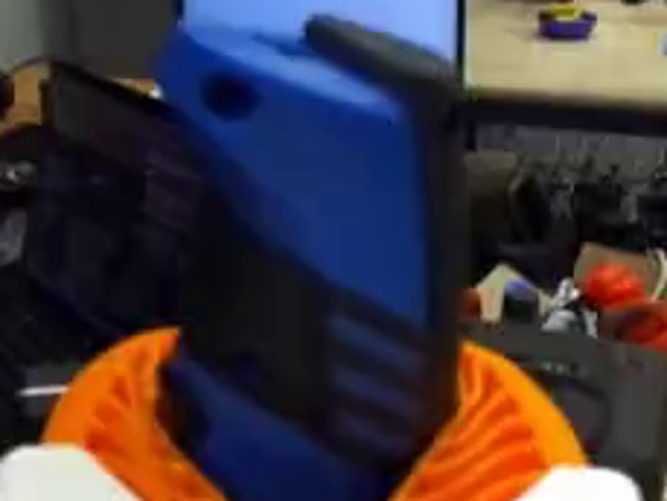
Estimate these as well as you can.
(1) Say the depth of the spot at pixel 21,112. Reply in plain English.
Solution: The camera is separated from the spot at pixel 21,112 by 70.2 in.
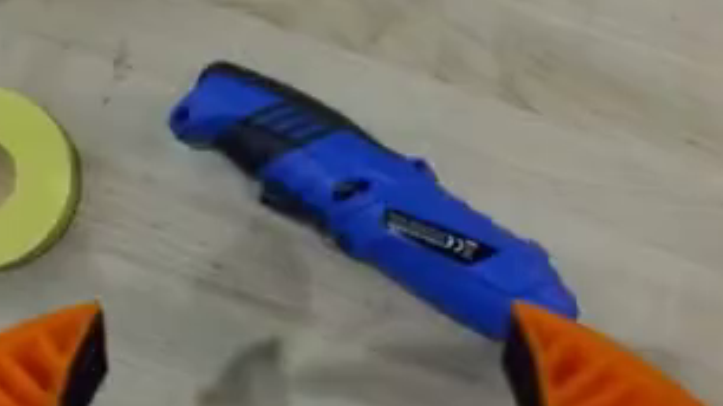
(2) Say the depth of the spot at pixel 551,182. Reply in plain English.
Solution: The camera is separated from the spot at pixel 551,182 by 17.5 in.
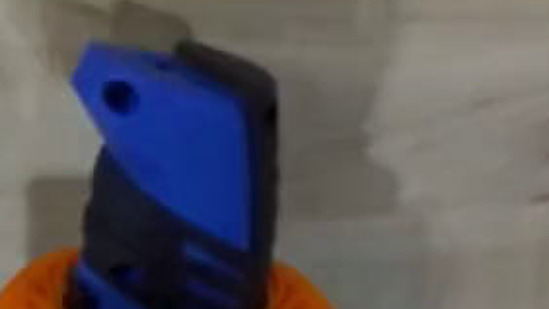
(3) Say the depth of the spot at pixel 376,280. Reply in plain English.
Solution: The camera is separated from the spot at pixel 376,280 by 9.3 in.
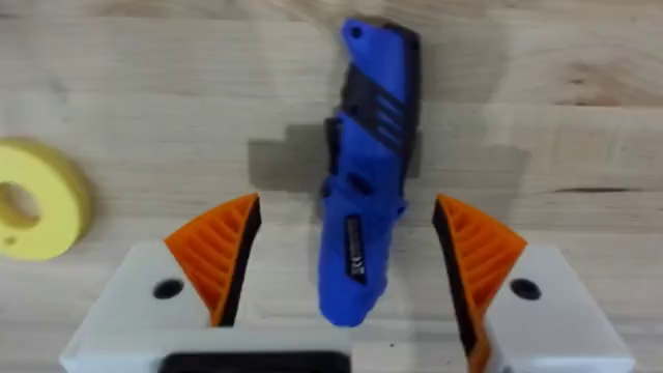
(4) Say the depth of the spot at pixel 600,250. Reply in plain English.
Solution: The camera is separated from the spot at pixel 600,250 by 11.5 in.
